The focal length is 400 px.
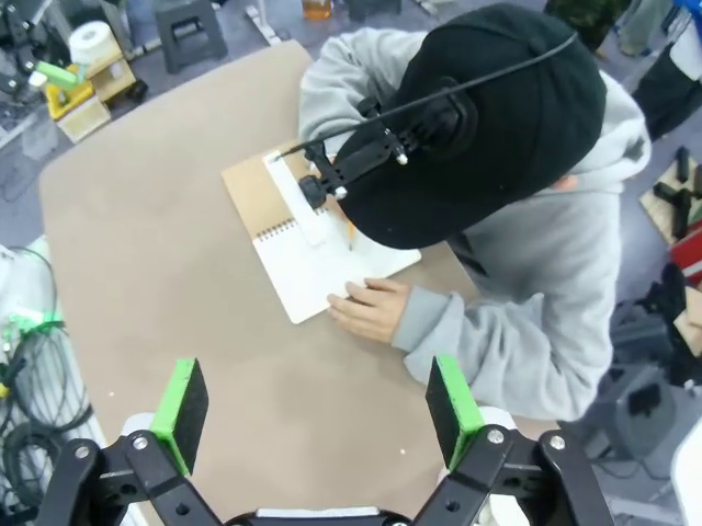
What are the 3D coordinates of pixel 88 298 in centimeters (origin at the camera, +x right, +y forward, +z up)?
(-42.1, 54.1, -4.5)

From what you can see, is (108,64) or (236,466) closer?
(236,466)

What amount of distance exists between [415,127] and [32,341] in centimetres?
83.3

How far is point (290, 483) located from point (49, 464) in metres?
0.536

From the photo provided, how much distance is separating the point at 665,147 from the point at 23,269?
2.896 meters

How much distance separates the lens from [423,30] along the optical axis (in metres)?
1.942

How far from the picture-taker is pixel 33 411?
597mm

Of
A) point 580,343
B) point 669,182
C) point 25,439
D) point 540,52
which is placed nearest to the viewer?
point 540,52

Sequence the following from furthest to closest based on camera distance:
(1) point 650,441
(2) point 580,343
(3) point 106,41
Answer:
(3) point 106,41 > (1) point 650,441 > (2) point 580,343

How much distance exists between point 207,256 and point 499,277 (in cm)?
48.4

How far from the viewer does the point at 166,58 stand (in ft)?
5.483

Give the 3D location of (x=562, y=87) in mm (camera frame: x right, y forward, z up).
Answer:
(148, 233, 129)

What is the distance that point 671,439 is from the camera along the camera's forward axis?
1.331m

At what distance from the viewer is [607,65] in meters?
1.959

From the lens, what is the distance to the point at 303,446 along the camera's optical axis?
1.618 ft

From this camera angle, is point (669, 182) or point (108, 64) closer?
point (108, 64)

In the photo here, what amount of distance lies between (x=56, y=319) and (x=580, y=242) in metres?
0.915

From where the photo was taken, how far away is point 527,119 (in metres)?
0.249

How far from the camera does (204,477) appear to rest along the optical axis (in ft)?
1.547

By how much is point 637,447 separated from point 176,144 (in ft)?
4.860

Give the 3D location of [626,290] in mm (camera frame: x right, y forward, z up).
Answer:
(1249, 1511, -92)

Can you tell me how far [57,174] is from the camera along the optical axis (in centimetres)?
61.0

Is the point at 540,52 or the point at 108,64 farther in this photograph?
the point at 108,64
